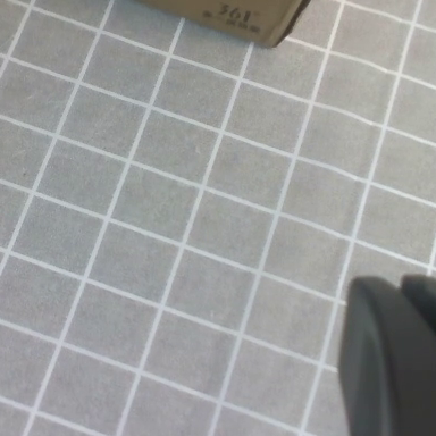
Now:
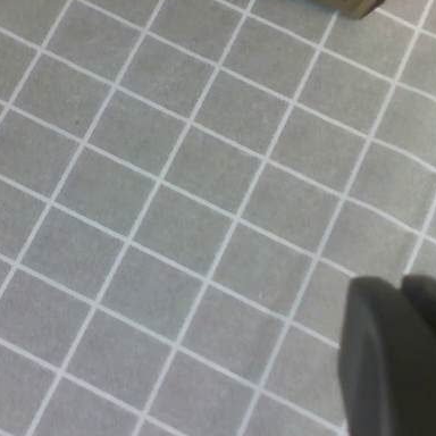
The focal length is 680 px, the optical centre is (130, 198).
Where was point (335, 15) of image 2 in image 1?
[250, 47]
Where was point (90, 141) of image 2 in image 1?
[38, 190]
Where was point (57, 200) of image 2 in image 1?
[14, 249]
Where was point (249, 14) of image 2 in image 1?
[172, 56]
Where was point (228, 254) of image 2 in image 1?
[178, 280]
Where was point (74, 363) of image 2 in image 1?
[46, 401]
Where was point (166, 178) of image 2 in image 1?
[113, 216]
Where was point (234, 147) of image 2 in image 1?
[172, 179]
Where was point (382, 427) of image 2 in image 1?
on the gripper
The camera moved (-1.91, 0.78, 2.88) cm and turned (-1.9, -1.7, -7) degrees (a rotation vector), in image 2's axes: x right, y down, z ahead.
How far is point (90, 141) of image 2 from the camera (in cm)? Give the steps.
In image 1: (38, 190)
Lens distortion: small
Without the rotation = (38, 190) rotated by (1.9, 1.7, 7) degrees = (61, 158)
Shift in x = 61 - 90 = -29 px
Pixels from centre = 61 - 130 = -69 px
Depth = (focal length * move right - pixels from centre * move ahead) / shift = (680 * (-1.91) - (-69) * 2.88) / (-29) = (-1298.8 - (-198.72)) / (-29) = -1100.08 / (-29) = 37.9 cm
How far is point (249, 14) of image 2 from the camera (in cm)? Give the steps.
In image 1: (172, 56)
Lens distortion: small
Without the rotation = (172, 56) rotated by (1.9, 1.7, 7) degrees = (211, 39)
Shift in x = 211 - 249 = -38 px
Pixels from centre = 211 - 130 = 81 px
Depth = (focal length * move right - pixels from centre * move ahead) / shift = (680 * (-1.91) - 81 * 2.88) / (-38) = (-1298.8 - 233.28) / (-38) = -1532.08 / (-38) = 40.3 cm
